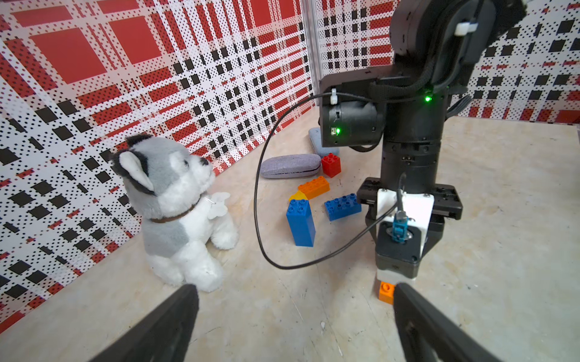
> How far must the arm move sideways so the gripper is aligned with the orange brick near (315, 187) (centimeters)? A rough figure will do.
right by 5
> Lateral offset, tool tip to the blue brick near (299, 214) (centimeters)? A rough figure will do.
right by 1
> Looking at the image, is the stuffed dog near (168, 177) situated on the gripper's left or right?
left
> how far forward must the claw go to be level with the blue brick near (299, 214)
I need it in centimeters. A rough figure will do.
20
> What is the distance between the camera and the stuffed dog (centimeters)? A rough figure will do.
27
> What's the remaining forward stroke to the orange brick near (315, 187) (centimeters)? A rough figure will do.
32
